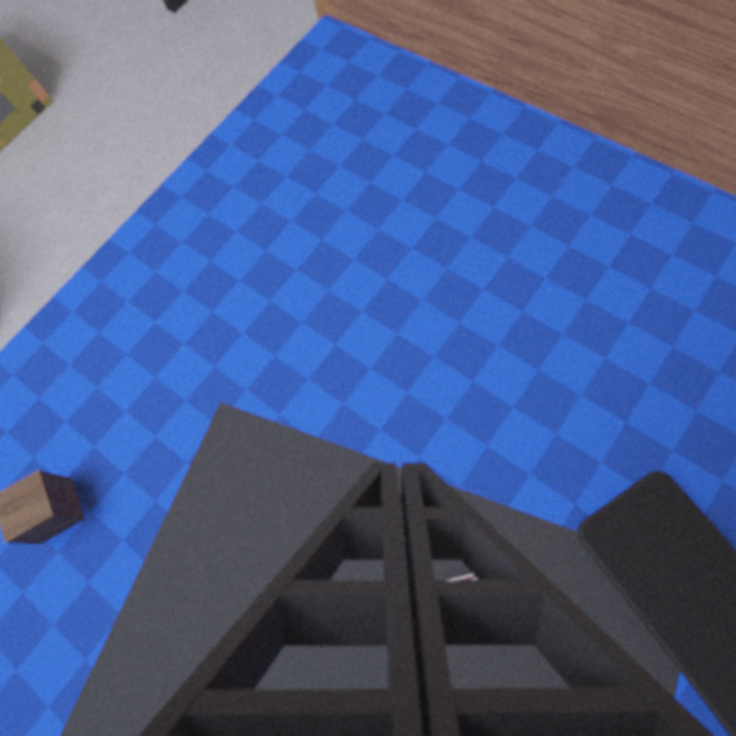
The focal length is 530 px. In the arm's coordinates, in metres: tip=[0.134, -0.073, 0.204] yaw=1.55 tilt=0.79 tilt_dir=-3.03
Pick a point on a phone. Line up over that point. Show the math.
Phone: pixel (712, 612)
Spot straight below the gripper: (426, 542)
Gap right in the picture ~ 0.169 m
Gap up in the picture ~ -0.040 m
Picture right, in the arm's axes = (cos(yaw), sin(yaw)) = (cos(1.55), sin(1.55)) = (0.021, 1.000)
Picture up, in the arm's axes = (-sin(yaw), cos(yaw)) = (-1.000, 0.021)
Move = gap right * picture right + gap up * picture up = 0.169 * (0.021, 1.000) + (-0.040) * (-1.000, 0.021) = (0.044, 0.168) m
New position = tip + move = (0.134, -0.073) + (0.044, 0.168) = (0.178, 0.095) m
Length of the move = sqrt(0.044**2 + 0.168**2) = 0.174 m
Lined up before moving (within 0.02 m)? 0.174 >= 0.02, so no
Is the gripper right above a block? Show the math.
Block: pixel (37, 508)
Spot straight below the gripper: (426, 542)
Gap right in the picture ~ -0.261 m
Gap up in the picture ~ 0.022 m
Picture right, in the arm's axes = (cos(yaw), sin(yaw)) = (cos(1.55), sin(1.55)) = (0.021, 1.000)
Picture up, in the arm's axes = (-sin(yaw), cos(yaw)) = (-1.000, 0.021)
Move = gap right * picture right + gap up * picture up = -0.261 * (0.021, 1.000) + 0.022 * (-1.000, 0.021) = (-0.027, -0.261) m
New position = tip + move = (0.134, -0.073) + (-0.027, -0.261) = (0.107, -0.334) m
Length of the move = sqrt((-0.027)**2 + (-0.261)**2) = 0.262 m
Lined up (within 0.02 m)? 0.262 >= 0.02, so no
